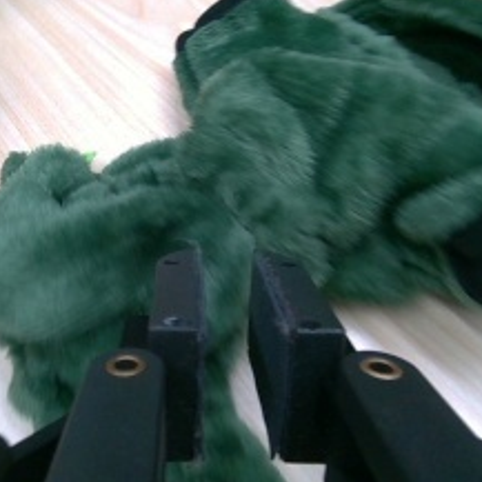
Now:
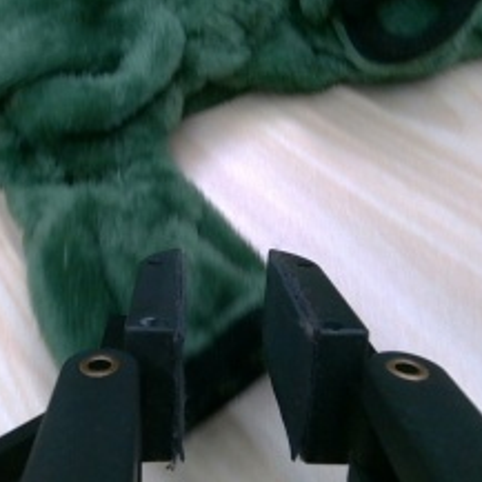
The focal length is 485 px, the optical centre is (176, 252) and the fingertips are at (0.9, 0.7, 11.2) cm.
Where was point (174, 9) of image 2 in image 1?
[249, 226]
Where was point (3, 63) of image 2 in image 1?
[46, 318]
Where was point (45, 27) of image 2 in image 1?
[99, 270]
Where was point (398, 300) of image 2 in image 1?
out of view
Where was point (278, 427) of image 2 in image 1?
out of view
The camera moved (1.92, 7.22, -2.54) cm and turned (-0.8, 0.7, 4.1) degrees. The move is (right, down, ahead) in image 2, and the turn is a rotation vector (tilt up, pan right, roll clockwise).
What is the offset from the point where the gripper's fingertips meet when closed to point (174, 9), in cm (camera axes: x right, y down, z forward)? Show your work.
Match in image 1: (249, 226)
Lens distortion: small
Without the rotation = (249, 226) rotated by (0.8, -0.7, -4.1) degrees = (241, 214)
Shift in y = 214 - 9 = 205 px
Pixels from centre = 214 - 252 = -38 px
Depth = (focal length × move down - pixels from centre × move ahead) / shift = (485 × 7.22 - (-38) × (-2.54)) / 205 = (3501.7 - 96.52) / 205 = 3405.18 / 205 = 16.6 cm
Right of the camera = (x - centre x) × depth / focal length = (174 - 176) × 16.6 / 485 = -0.1 cm
Down from the camera = (y - centre y) × depth / focal length = (9 - 252) × 16.6 / 485 = -8.3 cm
Offset = (right, down, depth) - fingertips = (-0.1, -8.3, 16.6) - (0.9, 0.7, 11.2) = (-1.0, -9.0, 5.4) cm
Between the fingers? no
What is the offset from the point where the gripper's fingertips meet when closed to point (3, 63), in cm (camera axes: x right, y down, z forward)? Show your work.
Match in image 1: (46, 318)
Lens distortion: small
Without the rotation = (46, 318) rotated by (0.8, -0.7, -4.1) degrees = (45, 321)
Shift in y = 321 - 63 = 258 px
Pixels from centre = 321 - 252 = 69 px
Depth = (focal length × move down - pixels from centre × move ahead) / shift = (485 × 7.22 - 69 × (-2.54)) / 258 = (3501.7 - (-175.26)) / 258 = 3676.96 / 258 = 14.3 cm
Right of the camera = (x - centre x) × depth / focal length = (3 - 176) × 14.3 / 485 = -5.1 cm
Down from the camera = (y - centre y) × depth / focal length = (63 - 252) × 14.3 / 485 = -5.6 cm
Offset = (right, down, depth) - fingertips = (-5.1, -5.6, 14.3) - (0.9, 0.7, 11.2) = (-6.0, -6.3, 3.1) cm
Between the fingers? no
